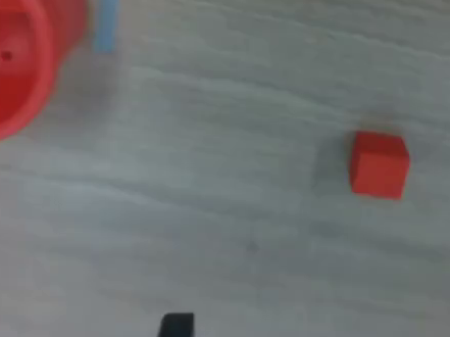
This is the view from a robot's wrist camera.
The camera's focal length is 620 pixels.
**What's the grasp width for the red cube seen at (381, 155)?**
Something like 2.9 centimetres.

